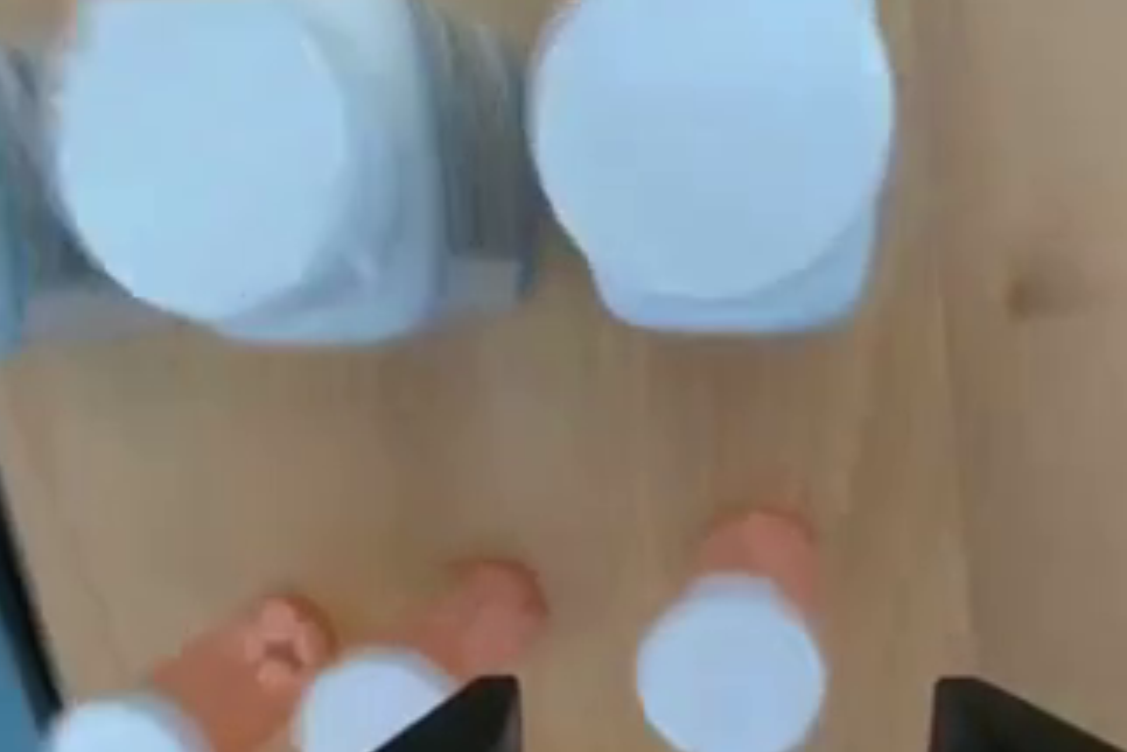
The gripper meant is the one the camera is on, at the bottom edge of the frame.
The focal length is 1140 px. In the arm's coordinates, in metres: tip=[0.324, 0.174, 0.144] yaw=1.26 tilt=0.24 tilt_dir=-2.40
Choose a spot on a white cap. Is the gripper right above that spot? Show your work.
White cap: pixel (733, 676)
Spot straight below the gripper: (815, 490)
Error right in the picture ≈ -0.008 m
Error up in the picture ≈ -0.014 m
Picture right, in the arm's axes = (cos(yaw), sin(yaw)) = (cos(1.26), sin(1.26)) = (0.306, 0.952)
Picture up, in the arm's axes = (-sin(yaw), cos(yaw)) = (-0.952, 0.306)
Move = error right · picture right + error up · picture up = -0.008 · (0.306, 0.952) + (-0.014) · (-0.952, 0.306) = (0.011, -0.012) m
Goal = tip + move = (0.324, 0.174) + (0.011, -0.012) = (0.335, 0.162) m
Distance to move = √(0.011² + (-0.012)²) = 0.016 m
Lined up (within 0.02 m)? 0.016 < 0.02, so yes
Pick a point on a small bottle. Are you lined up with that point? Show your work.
Small bottle: pixel (141, 746)
Spot straight below the gripper: (815, 490)
Error right in the picture ≈ -0.103 m
Error up in the picture ≈ -0.033 m
Picture right, in the arm's axes = (cos(yaw), sin(yaw)) = (cos(1.26), sin(1.26)) = (0.306, 0.952)
Picture up, in the arm's axes = (-sin(yaw), cos(yaw)) = (-0.952, 0.306)
Move = error right · picture right + error up · picture up = -0.103 · (0.306, 0.952) + (-0.033) · (-0.952, 0.306) = (0.000, -0.108) m
Goal = tip + move = (0.324, 0.174) + (0.000, -0.108) = (0.324, 0.066) m
Distance to move = √(0.000² + (-0.108)²) = 0.108 m
Lined up (within 0.02 m)? 0.108 ≥ 0.02, so no
